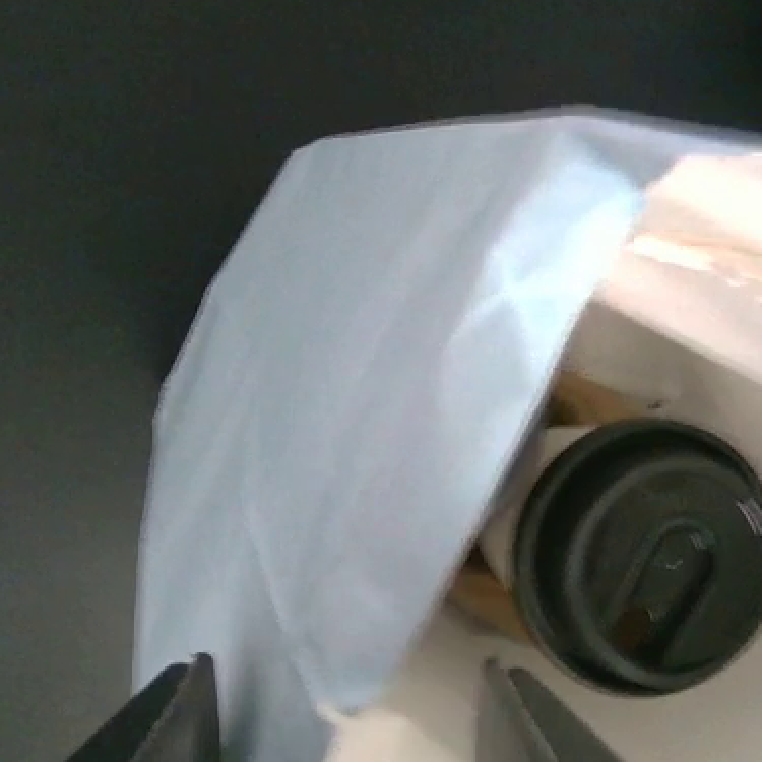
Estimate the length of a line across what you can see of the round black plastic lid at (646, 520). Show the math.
Actual size: about 8.0 cm
Edge pixels: (646, 419), (646, 693)
Size in pixels = 693 - 419 = 274 px
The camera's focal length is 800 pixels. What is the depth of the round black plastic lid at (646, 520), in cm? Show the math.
Depth = focal length * actual size / size in pixels = 800 * 8.0 / 274 = 23.4 cm
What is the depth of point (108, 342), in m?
0.318
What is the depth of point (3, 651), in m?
0.318
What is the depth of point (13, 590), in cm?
31.6
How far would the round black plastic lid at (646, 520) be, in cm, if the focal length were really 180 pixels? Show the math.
Depth = focal length * actual size / size in pixels = 180 * 8.0 / 274 = 5.3 cm
